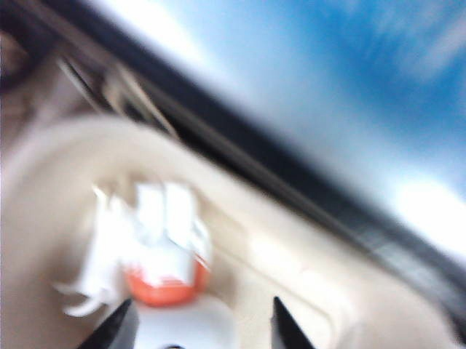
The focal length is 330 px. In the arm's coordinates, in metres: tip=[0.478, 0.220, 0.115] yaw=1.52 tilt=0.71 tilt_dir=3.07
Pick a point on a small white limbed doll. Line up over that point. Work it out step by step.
Small white limbed doll: at (150, 218)
Spot straight below the gripper: (217, 268)
Error right in the image ≈ -0.030 m
Error up in the image ≈ 0.024 m
Image right, in the arm's axes = (cos(yaw), sin(yaw)) = (cos(1.52), sin(1.52)) = (0.051, 0.999)
Image up, in the arm's axes = (-sin(yaw), cos(yaw)) = (-0.999, 0.051)
Move = error right × image right + error up × image up = -0.030 × (0.051, 0.999) + 0.024 × (-0.999, 0.051) = (-0.026, -0.029) m
Target = tip + move = (0.478, 0.220) + (-0.026, -0.029) = (0.452, 0.191) m
Length of the move = √((-0.026)² + (-0.029)²) = 0.039 m
Lined up to begin with (within 0.02 m)? 0.039 ≥ 0.02, so no
